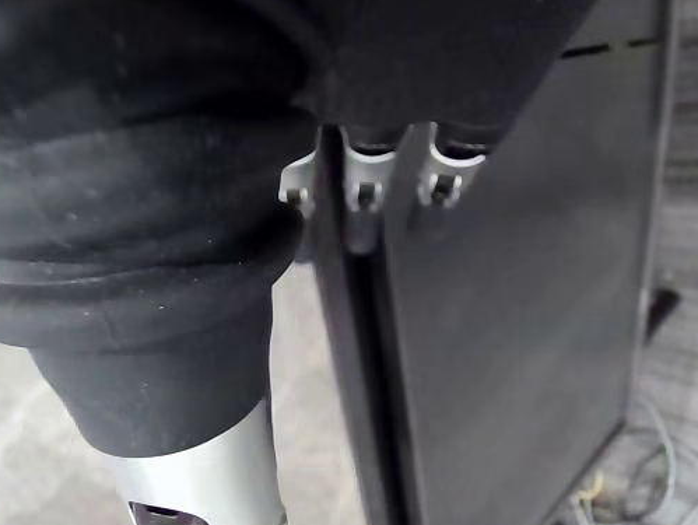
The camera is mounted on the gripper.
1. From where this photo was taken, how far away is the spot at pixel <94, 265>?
48 mm
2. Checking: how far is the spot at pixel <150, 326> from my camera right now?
50 mm
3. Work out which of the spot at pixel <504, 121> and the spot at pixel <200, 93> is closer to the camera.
the spot at pixel <200, 93>
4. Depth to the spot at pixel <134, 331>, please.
50 mm
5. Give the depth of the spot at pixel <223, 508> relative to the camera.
67 mm
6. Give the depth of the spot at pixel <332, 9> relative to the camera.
51 mm
